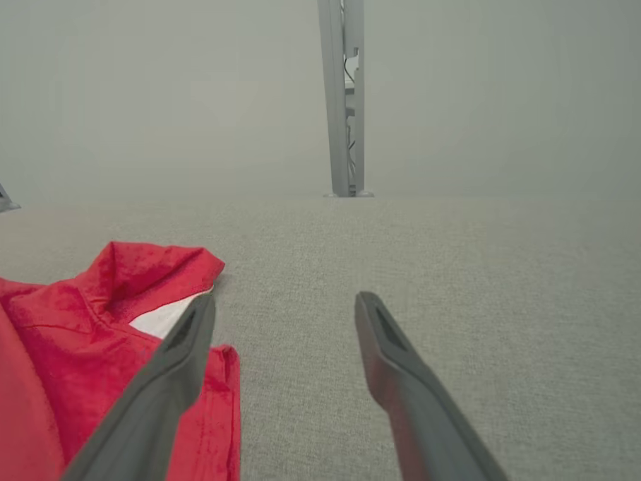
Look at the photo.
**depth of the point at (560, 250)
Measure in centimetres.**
Around 31.8 cm

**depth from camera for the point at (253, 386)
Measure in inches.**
Around 8.1 in

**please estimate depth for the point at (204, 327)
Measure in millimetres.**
Around 87 mm

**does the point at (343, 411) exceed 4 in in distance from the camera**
Yes

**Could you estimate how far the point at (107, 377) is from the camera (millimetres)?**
Around 200 mm

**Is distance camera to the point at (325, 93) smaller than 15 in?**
No

